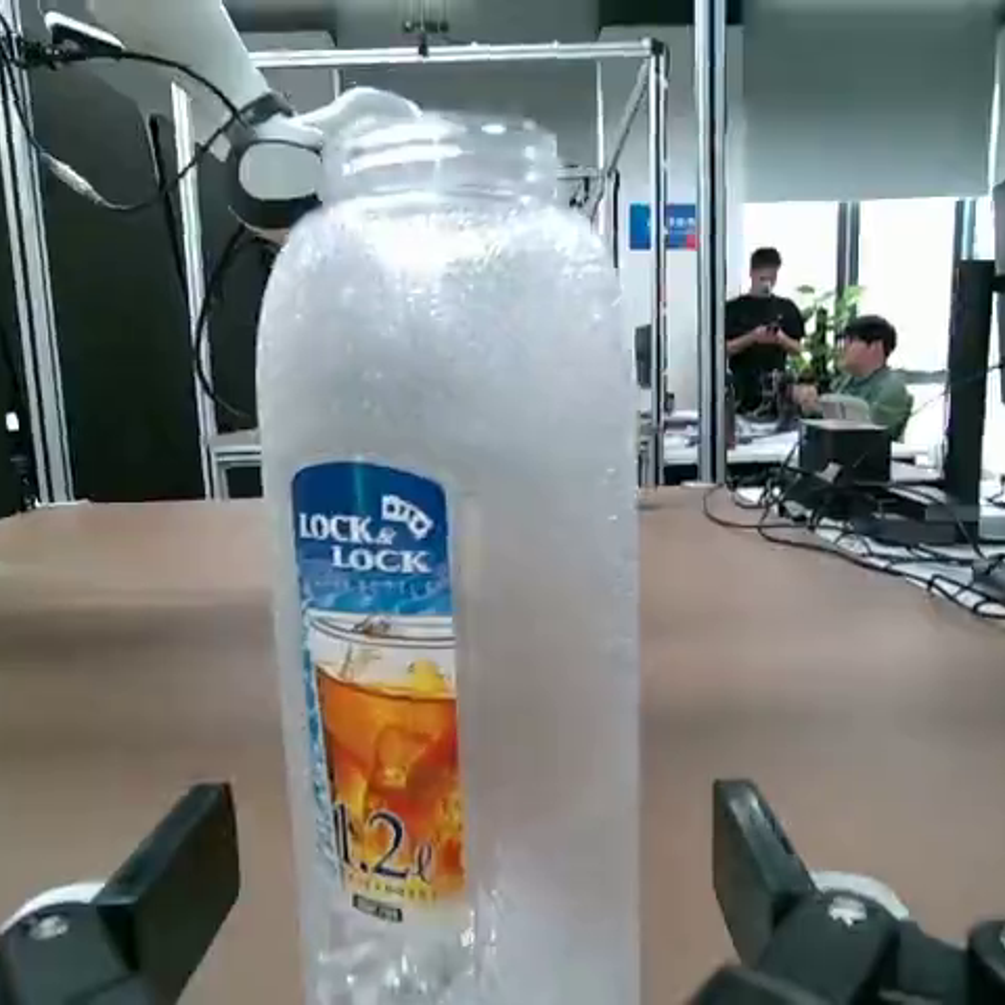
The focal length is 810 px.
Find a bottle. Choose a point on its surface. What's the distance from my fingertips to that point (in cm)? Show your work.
Where the fingertips would meet: pixel (481, 790), depth ≈ 15.6 cm
Bottle: pixel (447, 382), depth ≈ 15.7 cm
Forward = object depth − fingertip depth = 15.7 − 15.6 = 0.1 cm
Right of the fingertips ≈ -0.7 cm
Down from the fingertips ≈ -7.9 cm
Straight-line distance = √(forward² + right² + down²) = √(0.1² + (-0.7)² + (-7.9)²) = 7.9 cm
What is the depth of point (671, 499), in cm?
129.0
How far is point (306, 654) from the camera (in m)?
0.173
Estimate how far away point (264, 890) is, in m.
0.308
